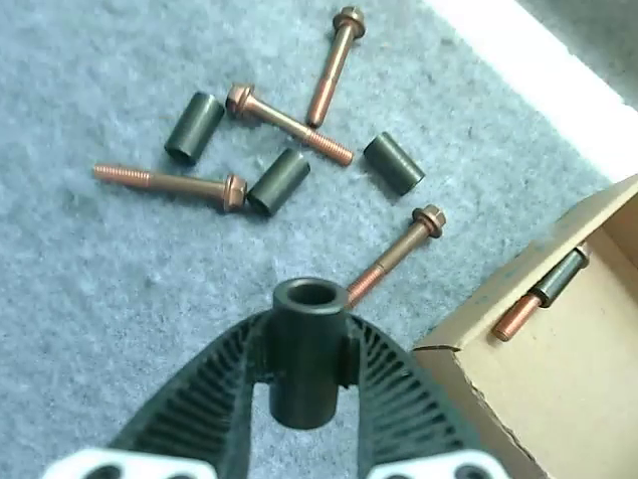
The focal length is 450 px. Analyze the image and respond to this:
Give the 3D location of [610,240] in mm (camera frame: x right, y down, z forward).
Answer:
(181, 0, 278)

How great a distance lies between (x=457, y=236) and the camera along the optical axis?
262 millimetres

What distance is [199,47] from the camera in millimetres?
260

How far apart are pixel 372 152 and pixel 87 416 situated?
190 mm

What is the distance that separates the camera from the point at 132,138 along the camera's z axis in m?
0.241

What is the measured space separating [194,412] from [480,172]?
0.775 feet

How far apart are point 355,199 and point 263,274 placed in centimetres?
6.7

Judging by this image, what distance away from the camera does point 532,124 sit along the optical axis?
292mm

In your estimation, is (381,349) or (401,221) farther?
(401,221)

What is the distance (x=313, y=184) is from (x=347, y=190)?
19 millimetres

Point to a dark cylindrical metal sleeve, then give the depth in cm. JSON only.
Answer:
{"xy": [303, 385], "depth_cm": 11.5}

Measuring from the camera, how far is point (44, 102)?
23.7 centimetres

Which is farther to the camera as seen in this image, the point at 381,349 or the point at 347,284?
the point at 347,284

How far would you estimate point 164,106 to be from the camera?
0.814 ft

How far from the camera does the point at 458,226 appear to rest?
264 mm

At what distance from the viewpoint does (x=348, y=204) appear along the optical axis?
0.835 ft

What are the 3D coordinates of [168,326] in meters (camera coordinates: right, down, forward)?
(-0.072, 0.042, 0.220)

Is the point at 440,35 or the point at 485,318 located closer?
the point at 485,318

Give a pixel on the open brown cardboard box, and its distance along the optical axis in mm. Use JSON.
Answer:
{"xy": [591, 400], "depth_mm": 250}
